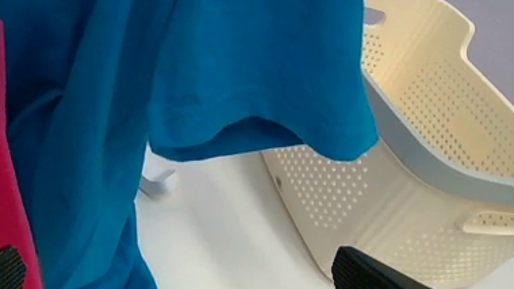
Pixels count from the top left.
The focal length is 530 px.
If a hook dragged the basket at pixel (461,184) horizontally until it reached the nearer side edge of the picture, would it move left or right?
right
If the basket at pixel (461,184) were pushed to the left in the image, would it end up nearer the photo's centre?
yes
